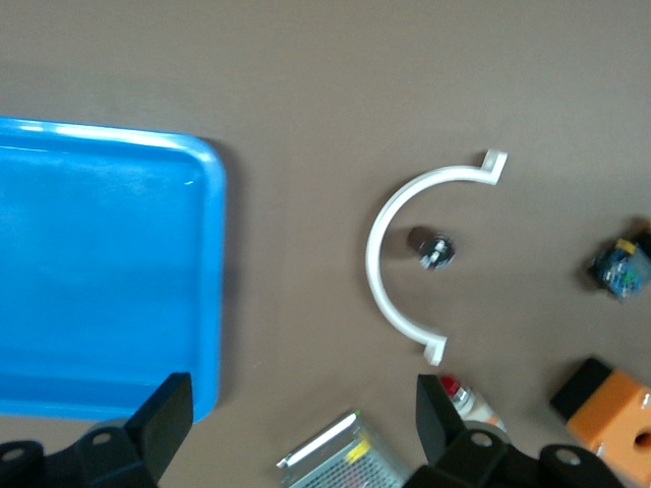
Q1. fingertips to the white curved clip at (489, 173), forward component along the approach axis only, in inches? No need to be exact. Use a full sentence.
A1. The gripper's remaining advance to be level with the white curved clip at (489, 173) is 7 inches.

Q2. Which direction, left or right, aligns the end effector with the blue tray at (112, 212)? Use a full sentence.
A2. Relative to my fingers, the blue tray at (112, 212) is on my left.

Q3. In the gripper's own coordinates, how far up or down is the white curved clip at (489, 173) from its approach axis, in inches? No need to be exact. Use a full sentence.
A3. Relative to where the jaws point in the wrist view, the white curved clip at (489, 173) is 4 inches up.

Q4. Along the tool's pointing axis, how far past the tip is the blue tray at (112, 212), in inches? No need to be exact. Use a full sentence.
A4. Depth-wise, along the approach, the blue tray at (112, 212) lies in front of the fingers by 8 inches.

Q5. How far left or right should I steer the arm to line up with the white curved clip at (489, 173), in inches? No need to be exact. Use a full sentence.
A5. To be in line with the white curved clip at (489, 173), the fingertips should slide 6 inches right.

